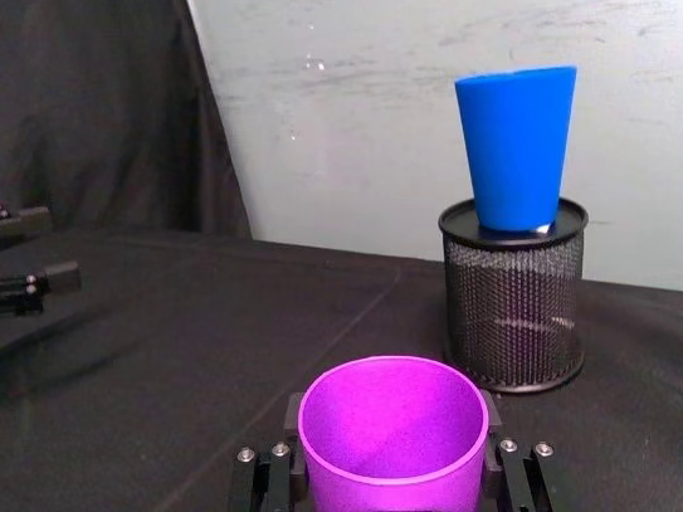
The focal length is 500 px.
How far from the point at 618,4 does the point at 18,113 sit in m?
0.791

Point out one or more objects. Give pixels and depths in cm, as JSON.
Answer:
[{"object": "purple cup", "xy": [393, 437], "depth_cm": 16.3}]

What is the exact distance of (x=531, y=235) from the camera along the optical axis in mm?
260

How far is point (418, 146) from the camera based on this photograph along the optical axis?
74.6 cm

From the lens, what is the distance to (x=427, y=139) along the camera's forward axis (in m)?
0.732

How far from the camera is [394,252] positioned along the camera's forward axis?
0.853 m

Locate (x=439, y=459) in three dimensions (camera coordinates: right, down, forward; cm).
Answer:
(3.2, 6.6, 15.9)

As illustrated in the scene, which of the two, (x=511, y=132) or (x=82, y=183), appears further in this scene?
(x=82, y=183)

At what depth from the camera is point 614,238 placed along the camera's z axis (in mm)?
633

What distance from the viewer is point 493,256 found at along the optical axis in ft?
0.858

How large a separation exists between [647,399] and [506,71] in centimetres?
48.1

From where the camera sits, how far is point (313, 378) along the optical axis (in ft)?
1.097

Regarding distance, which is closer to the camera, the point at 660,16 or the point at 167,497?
the point at 167,497

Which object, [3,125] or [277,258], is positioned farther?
[3,125]

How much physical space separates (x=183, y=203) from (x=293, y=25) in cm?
37.2

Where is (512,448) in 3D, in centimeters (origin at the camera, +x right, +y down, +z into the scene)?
(4.9, 5.5, 13.9)

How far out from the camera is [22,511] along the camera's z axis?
0.859 ft

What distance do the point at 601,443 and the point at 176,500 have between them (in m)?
0.217
